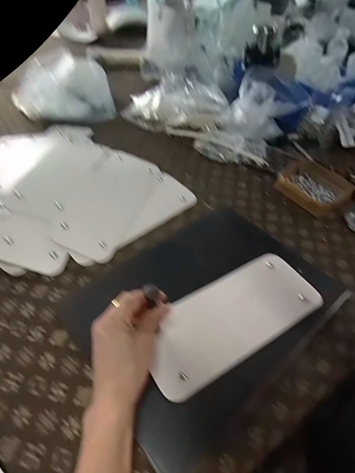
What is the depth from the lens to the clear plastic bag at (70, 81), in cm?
86.2
